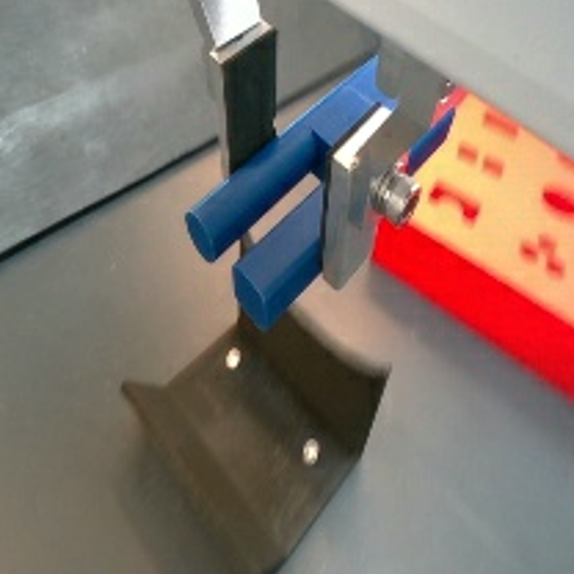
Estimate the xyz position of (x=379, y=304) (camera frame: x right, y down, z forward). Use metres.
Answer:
(0.078, 0.012, 0.369)

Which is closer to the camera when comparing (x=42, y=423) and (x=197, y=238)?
(x=197, y=238)

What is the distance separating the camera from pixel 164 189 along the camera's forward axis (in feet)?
1.393

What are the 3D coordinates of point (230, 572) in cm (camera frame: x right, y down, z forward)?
(-3.3, 12.4, 24.5)

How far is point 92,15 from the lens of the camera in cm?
40.8

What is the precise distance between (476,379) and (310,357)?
14.4cm

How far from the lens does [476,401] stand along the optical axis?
326mm

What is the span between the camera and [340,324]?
1.161ft

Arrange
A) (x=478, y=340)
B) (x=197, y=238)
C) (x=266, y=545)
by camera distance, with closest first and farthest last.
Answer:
(x=197, y=238), (x=266, y=545), (x=478, y=340)

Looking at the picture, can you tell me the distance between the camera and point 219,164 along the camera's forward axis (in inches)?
17.98

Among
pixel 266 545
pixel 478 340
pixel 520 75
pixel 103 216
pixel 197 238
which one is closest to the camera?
pixel 520 75

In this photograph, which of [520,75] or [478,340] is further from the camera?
[478,340]

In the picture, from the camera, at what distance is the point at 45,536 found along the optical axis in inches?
9.63

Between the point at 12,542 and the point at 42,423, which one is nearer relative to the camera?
the point at 12,542

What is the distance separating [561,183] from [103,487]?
0.428 m

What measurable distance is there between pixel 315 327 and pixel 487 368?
158 mm

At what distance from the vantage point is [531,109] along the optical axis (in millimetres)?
64

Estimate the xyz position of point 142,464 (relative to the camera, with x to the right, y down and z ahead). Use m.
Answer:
(-0.094, 0.086, 0.273)

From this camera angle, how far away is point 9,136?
35.9cm

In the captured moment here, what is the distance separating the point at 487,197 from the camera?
0.382 metres

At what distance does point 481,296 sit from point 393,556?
6.69 inches

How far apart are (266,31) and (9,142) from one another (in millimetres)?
322

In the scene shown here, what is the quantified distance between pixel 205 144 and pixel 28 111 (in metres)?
0.168
